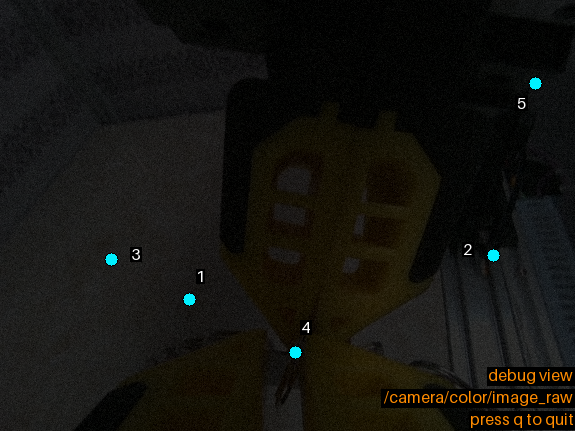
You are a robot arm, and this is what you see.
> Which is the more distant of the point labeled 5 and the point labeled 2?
the point labeled 2
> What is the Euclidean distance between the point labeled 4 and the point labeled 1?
381 mm
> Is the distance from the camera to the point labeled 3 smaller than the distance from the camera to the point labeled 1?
no
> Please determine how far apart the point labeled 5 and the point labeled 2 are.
338 mm
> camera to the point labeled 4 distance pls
86 mm
